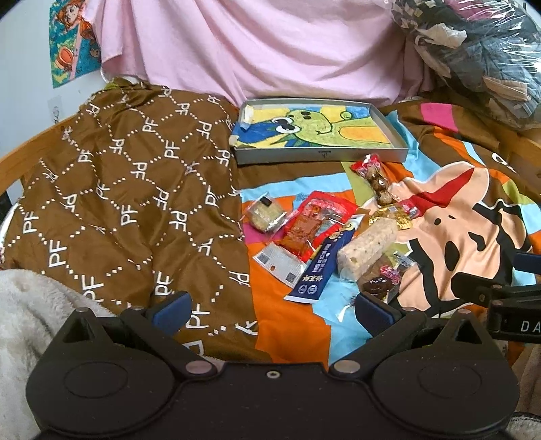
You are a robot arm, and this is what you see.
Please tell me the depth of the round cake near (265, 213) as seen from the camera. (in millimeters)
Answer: Somewhere near 365 millimeters.
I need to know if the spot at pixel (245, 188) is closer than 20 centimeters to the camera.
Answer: no
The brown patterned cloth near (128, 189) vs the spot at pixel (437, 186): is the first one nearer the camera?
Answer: yes
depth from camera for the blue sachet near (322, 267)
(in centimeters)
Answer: 29.2 centimeters.
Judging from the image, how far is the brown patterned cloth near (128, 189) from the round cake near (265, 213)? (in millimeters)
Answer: The distance is about 212 millimeters.
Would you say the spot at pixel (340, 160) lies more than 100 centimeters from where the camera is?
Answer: no
